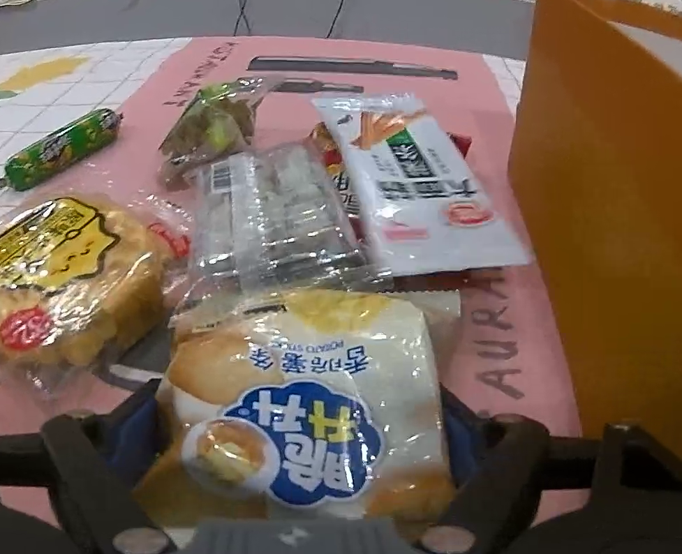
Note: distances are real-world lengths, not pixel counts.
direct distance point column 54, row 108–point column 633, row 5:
41 cm.
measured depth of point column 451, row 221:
20 cm.
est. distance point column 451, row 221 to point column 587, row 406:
9 cm.
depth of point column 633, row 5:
22 cm.
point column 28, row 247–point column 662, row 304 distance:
22 cm.
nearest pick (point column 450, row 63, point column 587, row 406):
Point column 587, row 406.
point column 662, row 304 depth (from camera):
12 cm.
